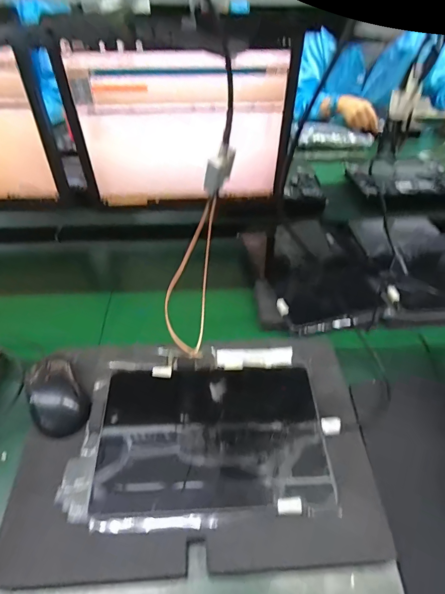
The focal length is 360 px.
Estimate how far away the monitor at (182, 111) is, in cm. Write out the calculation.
Edge pixels: (62, 63), (299, 63)
Physical span ≈ 40.2 cm
Apparent span = 299 - 62 = 237 px
Distance from the camera = focal length · physical span / apparent span = 360 · 40.2 / 237 = 61.1 cm
